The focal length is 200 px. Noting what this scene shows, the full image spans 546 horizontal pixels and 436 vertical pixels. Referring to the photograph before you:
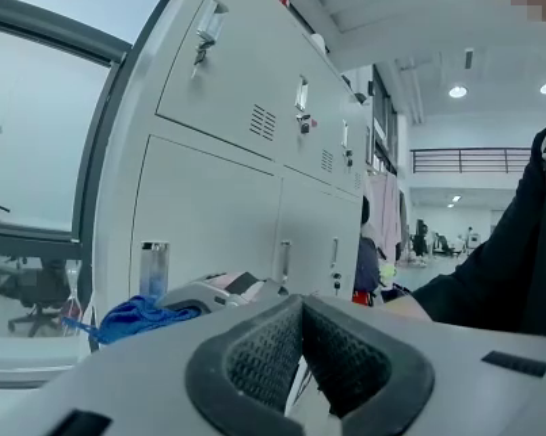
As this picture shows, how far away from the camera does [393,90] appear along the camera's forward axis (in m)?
3.65

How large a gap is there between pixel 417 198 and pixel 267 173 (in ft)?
18.89

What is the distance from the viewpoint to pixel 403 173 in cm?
419.9

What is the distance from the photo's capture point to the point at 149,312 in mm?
226

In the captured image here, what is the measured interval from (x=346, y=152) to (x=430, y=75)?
497.3 cm

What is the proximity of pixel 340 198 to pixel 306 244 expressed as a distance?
0.25m

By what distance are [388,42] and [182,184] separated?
1834 millimetres

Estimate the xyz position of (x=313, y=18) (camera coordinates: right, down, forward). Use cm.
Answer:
(25.7, -148.2, 109.3)

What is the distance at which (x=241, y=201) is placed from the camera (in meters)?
0.39

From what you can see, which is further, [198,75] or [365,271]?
[365,271]

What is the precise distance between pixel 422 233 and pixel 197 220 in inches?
225.00

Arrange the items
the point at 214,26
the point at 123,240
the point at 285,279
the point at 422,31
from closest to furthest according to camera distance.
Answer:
1. the point at 123,240
2. the point at 214,26
3. the point at 285,279
4. the point at 422,31

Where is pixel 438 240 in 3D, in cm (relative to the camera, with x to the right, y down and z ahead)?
(419.0, 66.7, 425.8)

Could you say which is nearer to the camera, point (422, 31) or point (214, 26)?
point (214, 26)

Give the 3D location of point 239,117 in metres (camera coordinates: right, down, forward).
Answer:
(-0.068, -0.189, 0.360)

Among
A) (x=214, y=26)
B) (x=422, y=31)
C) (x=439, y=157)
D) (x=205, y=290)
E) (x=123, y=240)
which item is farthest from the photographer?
(x=439, y=157)

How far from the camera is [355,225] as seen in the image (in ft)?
2.79

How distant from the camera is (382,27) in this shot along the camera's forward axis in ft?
3.49

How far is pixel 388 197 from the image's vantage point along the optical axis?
145.1 centimetres

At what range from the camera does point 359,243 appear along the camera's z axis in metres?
1.31

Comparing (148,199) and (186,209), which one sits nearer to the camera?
(148,199)

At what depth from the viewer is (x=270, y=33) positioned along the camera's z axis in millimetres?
380

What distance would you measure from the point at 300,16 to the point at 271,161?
57.90 inches
